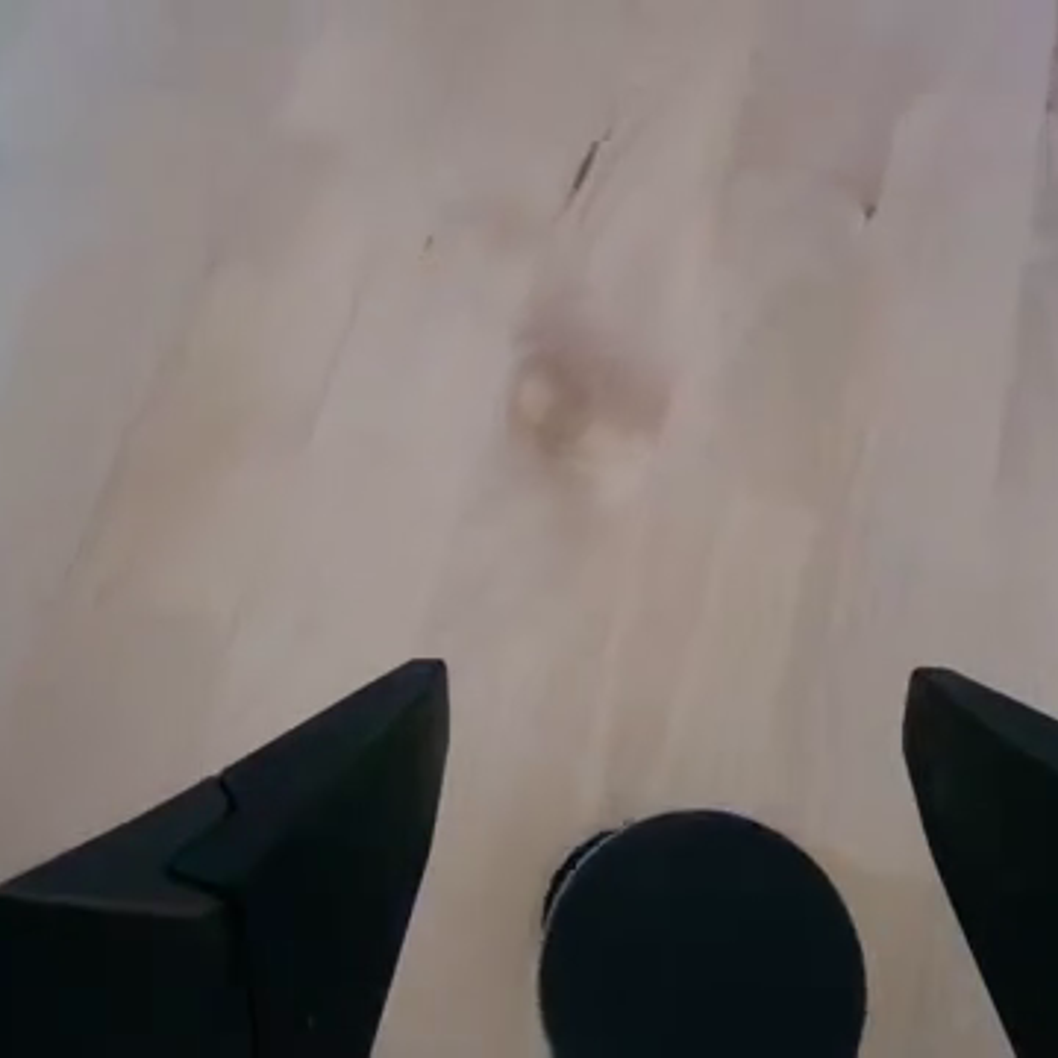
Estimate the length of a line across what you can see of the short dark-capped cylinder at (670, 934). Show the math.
Physical span: about 4.4 cm
Opposite edges: (545, 934), (856, 934)
Span in pixels = 856 - 545 = 311 px
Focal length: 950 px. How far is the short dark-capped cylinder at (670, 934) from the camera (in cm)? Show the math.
Distance = focal length * physical span / span in pixels = 950 * 4.4 / 311 = 13.4 cm
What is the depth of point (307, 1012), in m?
0.070
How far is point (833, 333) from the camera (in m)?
0.276
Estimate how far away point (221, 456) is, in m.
0.257
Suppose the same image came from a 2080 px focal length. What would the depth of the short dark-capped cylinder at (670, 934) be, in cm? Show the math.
Distance = focal length * physical span / span in pixels = 2080 * 4.4 / 311 = 29.4 cm
